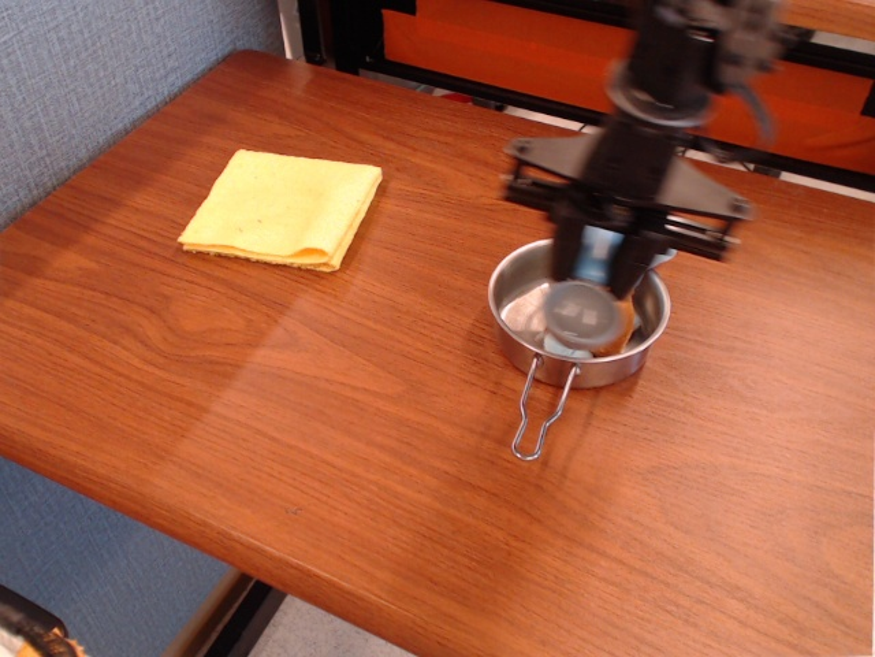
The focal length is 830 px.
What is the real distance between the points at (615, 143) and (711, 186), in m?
0.054
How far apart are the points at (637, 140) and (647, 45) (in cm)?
3.7
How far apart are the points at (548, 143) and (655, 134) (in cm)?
5.3
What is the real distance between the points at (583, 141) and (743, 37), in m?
0.095
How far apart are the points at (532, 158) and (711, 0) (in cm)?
9.1
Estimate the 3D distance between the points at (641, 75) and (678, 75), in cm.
1.6
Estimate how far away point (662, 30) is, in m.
0.283
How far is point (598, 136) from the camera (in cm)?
35.7
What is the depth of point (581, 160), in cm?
34.7
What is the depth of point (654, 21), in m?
0.284
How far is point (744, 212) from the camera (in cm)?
33.9
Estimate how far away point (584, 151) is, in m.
0.351
